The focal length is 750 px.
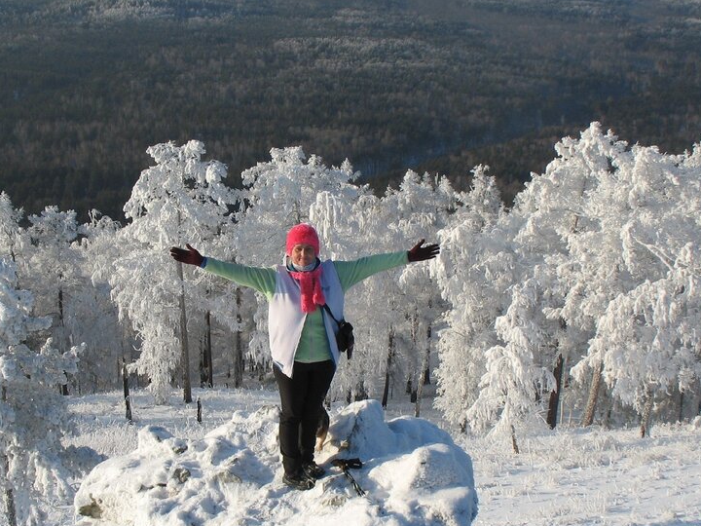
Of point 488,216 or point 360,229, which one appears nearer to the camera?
point 360,229

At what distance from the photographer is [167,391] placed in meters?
28.4

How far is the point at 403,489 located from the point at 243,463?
1.67 metres

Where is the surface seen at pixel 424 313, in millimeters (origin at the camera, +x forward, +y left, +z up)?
(31771, -3173, -2153)

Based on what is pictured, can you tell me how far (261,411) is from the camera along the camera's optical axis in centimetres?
839

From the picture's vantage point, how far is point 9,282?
1490cm

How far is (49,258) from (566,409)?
24734 mm

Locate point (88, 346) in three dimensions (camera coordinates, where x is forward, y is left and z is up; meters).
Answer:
(41.45, 14.63, -4.66)

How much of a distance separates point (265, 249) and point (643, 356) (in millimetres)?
12607

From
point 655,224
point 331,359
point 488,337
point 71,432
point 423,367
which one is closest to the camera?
point 331,359

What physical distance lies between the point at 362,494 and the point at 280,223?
802 inches

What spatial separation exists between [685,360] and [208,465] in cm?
1686

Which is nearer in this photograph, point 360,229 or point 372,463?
point 372,463

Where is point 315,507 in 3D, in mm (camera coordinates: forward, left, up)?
(6327, 297, -2097)

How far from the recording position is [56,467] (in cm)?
1493

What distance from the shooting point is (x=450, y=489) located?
6.44 meters

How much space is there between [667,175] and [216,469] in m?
18.1

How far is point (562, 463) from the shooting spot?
17.8m

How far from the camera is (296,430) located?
6.82m

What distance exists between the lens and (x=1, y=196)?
33.6m

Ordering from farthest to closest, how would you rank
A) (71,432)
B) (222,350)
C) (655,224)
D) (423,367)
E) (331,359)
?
(222,350) > (423,367) > (655,224) > (71,432) > (331,359)

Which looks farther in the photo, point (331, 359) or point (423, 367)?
point (423, 367)

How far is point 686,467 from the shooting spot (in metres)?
15.8
